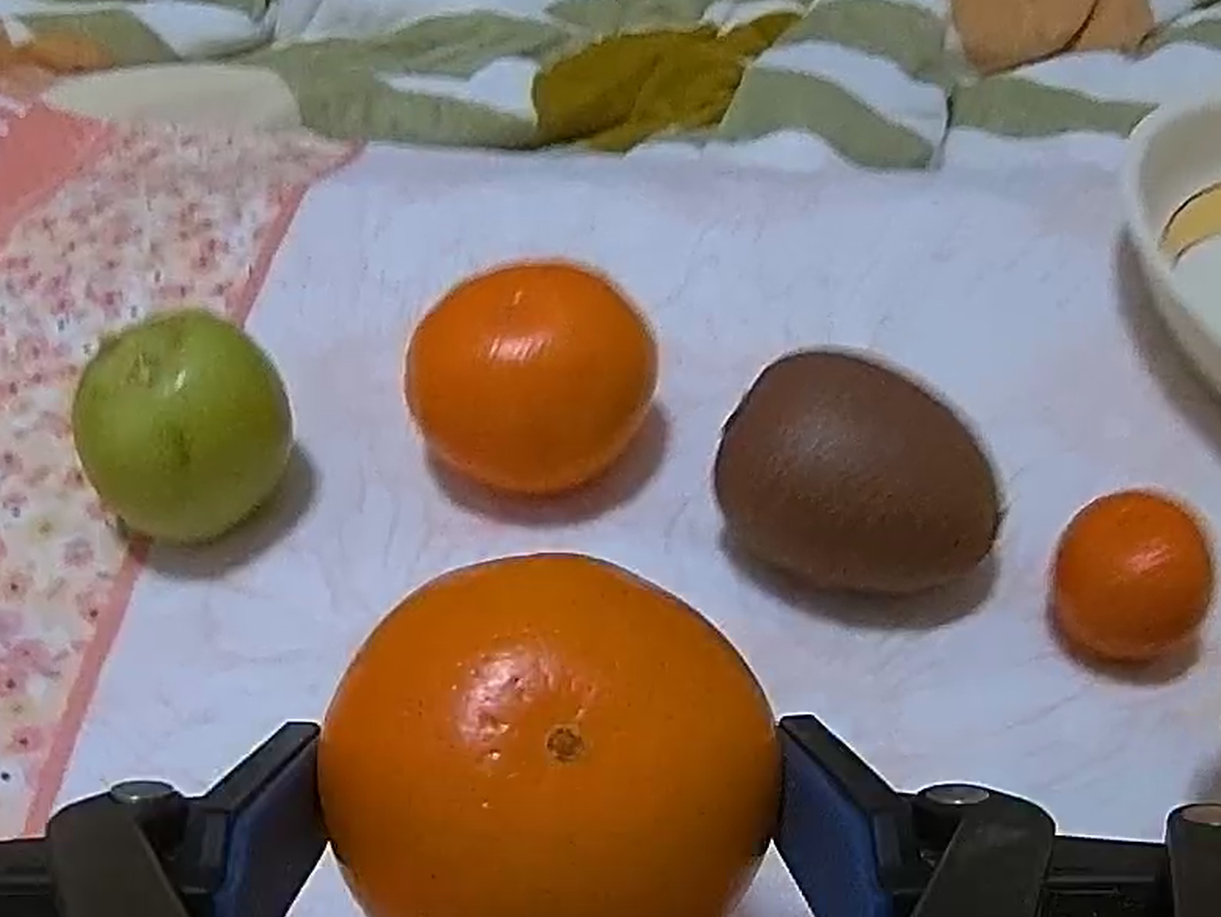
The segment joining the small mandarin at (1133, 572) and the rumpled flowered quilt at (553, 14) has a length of 76 cm.
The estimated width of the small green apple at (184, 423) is 5 cm.
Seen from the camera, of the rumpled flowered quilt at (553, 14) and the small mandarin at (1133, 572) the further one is the rumpled flowered quilt.
